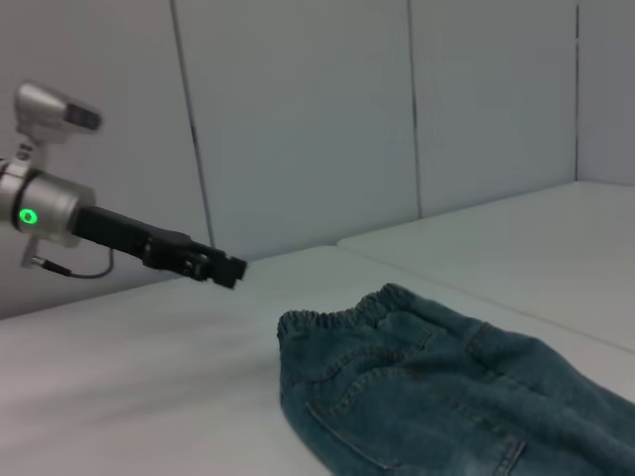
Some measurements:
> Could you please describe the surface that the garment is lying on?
The garment is lying on a smooth white surface, like a tabletop.
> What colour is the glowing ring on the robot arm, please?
Bright green.
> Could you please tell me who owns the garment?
I'm afraid the photo can't tell us who owns the garment.
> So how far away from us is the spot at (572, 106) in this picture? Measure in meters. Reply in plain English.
That's 1.202 m.
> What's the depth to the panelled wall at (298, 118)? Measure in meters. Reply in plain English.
0.916 m from the camera.
